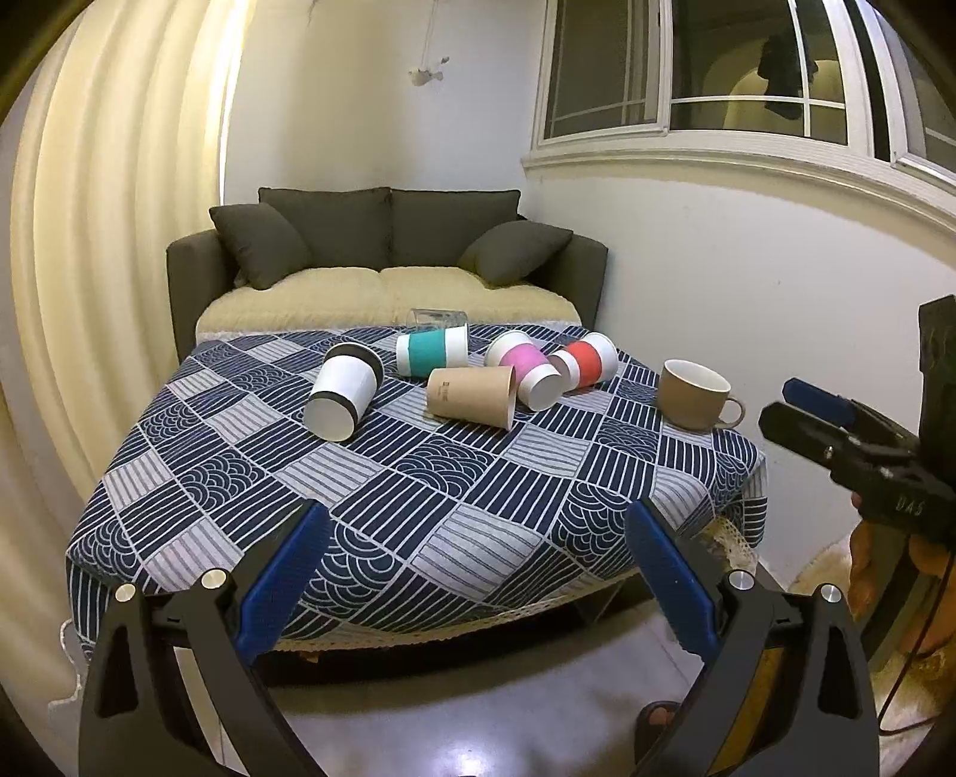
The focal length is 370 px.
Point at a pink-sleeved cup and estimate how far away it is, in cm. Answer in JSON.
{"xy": [526, 367], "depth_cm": 42.5}
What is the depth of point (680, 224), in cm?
79.0
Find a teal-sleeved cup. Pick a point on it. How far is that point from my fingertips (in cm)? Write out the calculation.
Where the fingertips would meet: at (479, 496), depth ≈ 13.1 cm
Teal-sleeved cup: at (432, 351), depth ≈ 45.3 cm
Ahead = object depth - fingertip depth = 45.3 - 13.1 = 32.2 cm
Right of the fingertips ≈ -5.9 cm
Down from the fingertips ≈ -9.5 cm
Straight-line distance = √(ahead² + right² + down²) = √(32.2² + (-5.9)² + (-9.5)²) = 34.1 cm
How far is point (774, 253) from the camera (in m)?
0.551
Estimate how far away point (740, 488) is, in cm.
38.3
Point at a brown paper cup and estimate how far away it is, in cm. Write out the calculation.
Position in the image: (472, 396)
Opposite edges: (471, 366), (471, 422)
Span in the image = 422 - 366 = 56 px
Physical span ≈ 5.8 cm
Distance = focal length × physical span / span in the image = 370 × 5.8 / 56 = 38.3 cm
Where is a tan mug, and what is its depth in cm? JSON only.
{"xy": [696, 396], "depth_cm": 39.9}
